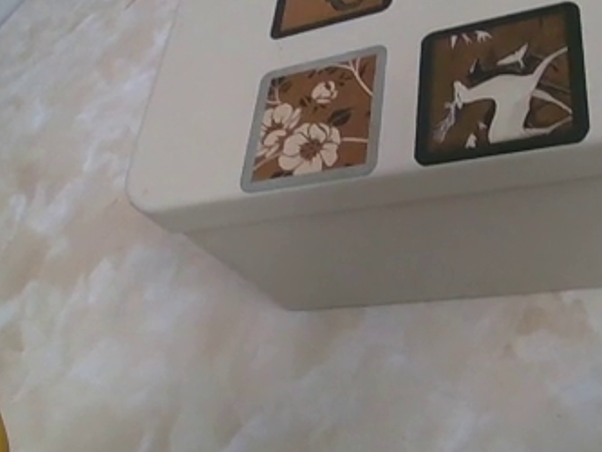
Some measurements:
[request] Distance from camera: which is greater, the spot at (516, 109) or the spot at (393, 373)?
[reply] The spot at (393, 373).
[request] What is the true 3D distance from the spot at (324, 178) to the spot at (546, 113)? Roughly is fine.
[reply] About 5 cm.
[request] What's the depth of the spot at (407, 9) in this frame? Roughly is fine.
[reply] About 18 cm.
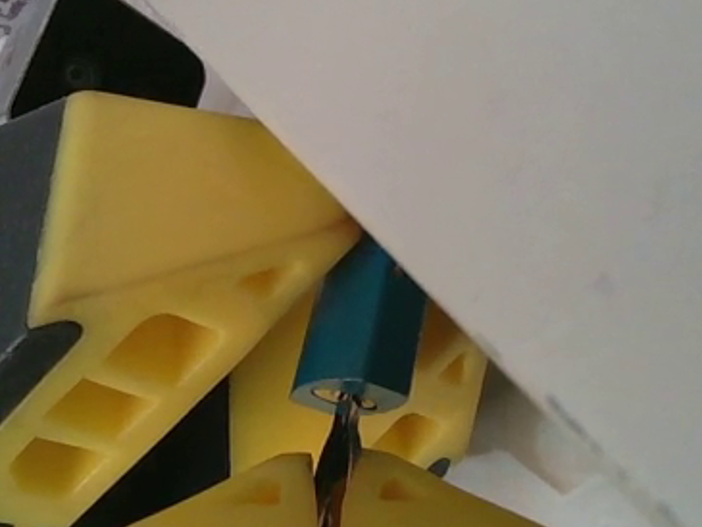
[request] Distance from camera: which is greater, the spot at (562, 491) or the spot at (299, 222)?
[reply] The spot at (562, 491).
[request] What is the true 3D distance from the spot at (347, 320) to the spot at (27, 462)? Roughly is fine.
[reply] About 5 cm.
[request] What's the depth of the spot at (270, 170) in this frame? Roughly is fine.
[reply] About 9 cm.
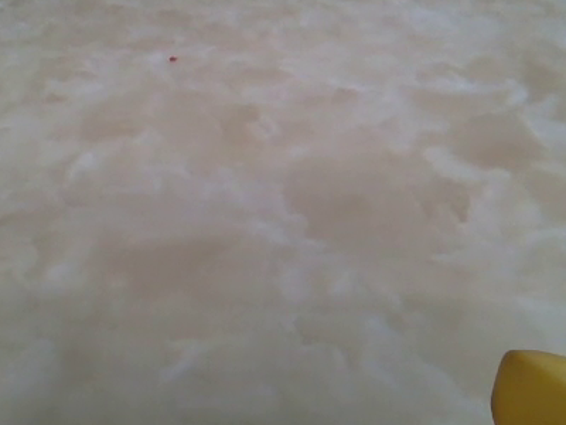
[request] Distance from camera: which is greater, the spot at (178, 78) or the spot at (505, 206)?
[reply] The spot at (178, 78).
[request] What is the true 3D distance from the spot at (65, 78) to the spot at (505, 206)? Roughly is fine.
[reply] About 22 cm.
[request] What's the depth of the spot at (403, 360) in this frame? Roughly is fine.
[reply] About 18 cm.
